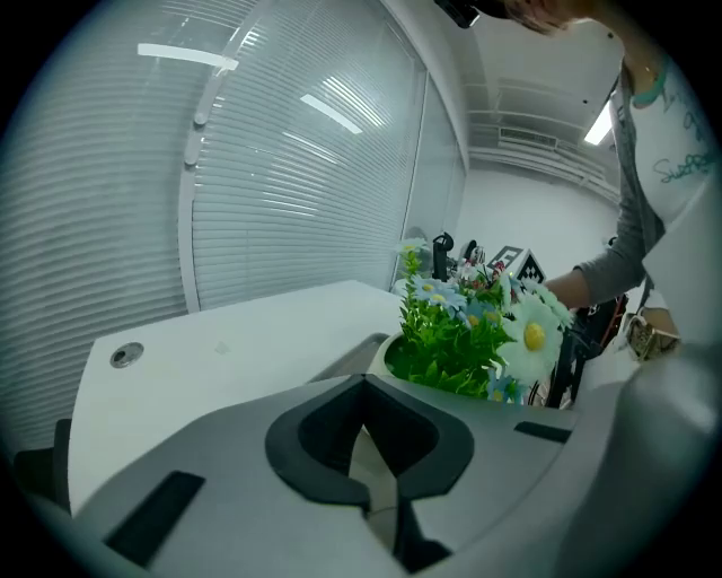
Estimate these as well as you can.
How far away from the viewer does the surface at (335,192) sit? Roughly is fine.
61 centimetres
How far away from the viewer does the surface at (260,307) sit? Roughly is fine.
37 centimetres
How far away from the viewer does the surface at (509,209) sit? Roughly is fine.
218 centimetres
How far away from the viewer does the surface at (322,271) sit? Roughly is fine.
70 centimetres
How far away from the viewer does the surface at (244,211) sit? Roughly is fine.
40 centimetres
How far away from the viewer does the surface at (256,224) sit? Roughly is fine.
44 centimetres
